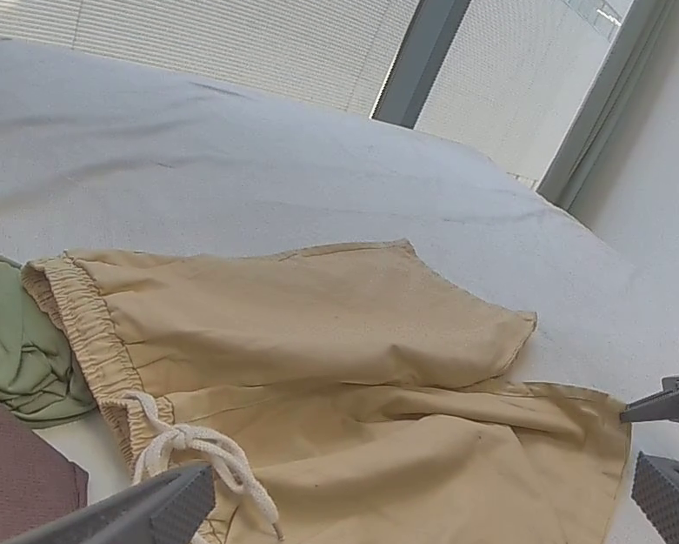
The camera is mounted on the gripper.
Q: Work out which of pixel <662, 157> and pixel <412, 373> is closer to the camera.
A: pixel <412, 373>
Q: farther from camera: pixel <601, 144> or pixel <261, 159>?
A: pixel <601, 144>
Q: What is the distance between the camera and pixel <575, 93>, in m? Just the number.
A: 1.84
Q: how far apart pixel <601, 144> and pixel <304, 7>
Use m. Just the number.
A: 1.46
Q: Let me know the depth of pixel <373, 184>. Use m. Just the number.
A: 0.85
